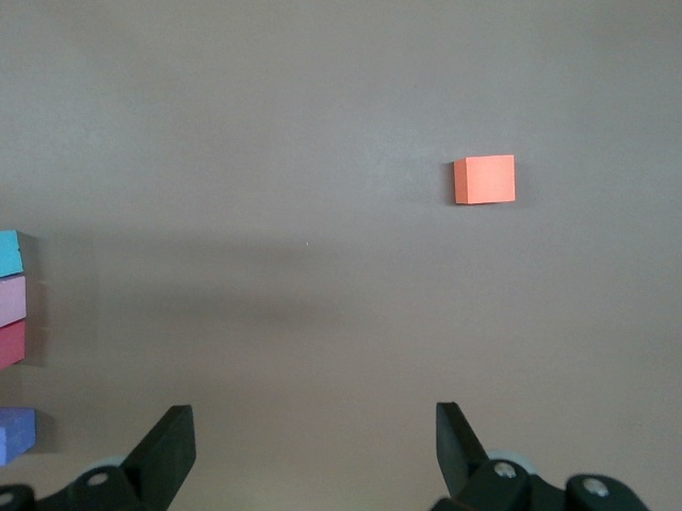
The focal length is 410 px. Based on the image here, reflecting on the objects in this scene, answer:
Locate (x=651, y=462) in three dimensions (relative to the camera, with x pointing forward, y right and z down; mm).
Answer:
(644, 485, 324)

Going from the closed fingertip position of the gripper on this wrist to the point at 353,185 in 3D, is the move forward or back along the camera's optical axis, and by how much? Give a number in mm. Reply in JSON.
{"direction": "forward", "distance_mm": 420}

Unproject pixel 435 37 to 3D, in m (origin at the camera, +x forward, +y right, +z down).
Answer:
(0.555, 0.124, -0.298)

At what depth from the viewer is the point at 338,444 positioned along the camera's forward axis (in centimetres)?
64.2

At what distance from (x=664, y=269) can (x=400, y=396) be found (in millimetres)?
432

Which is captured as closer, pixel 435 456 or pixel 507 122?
pixel 507 122

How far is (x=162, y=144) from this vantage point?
57.6cm

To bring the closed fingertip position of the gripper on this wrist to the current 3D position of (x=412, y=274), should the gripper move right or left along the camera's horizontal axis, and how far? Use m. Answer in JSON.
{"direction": "right", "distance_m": 0.112}

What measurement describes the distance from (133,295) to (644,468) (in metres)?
0.83

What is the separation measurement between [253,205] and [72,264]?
0.925ft

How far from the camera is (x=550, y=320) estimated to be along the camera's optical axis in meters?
0.61

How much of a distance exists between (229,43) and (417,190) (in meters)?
0.33

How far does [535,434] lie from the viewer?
63.8 centimetres

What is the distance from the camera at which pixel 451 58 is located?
558mm

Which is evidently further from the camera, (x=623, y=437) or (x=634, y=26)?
(x=623, y=437)

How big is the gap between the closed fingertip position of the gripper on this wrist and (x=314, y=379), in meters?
0.48

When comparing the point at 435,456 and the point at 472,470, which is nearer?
the point at 472,470

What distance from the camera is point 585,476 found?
9.8 cm

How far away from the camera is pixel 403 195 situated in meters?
0.59

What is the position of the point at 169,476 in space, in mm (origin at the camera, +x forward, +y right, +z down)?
(127, -54, 68)

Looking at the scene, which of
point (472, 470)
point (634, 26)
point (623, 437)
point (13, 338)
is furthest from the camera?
point (623, 437)

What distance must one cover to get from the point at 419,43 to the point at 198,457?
0.70 metres

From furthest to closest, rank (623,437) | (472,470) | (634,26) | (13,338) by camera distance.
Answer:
(623,437)
(13,338)
(634,26)
(472,470)

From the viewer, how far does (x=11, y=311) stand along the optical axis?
1.900 feet

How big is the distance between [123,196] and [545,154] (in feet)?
1.97

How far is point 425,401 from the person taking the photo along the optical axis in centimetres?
63.1

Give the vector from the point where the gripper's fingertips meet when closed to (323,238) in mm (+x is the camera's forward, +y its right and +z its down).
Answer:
(431, -18, -86)
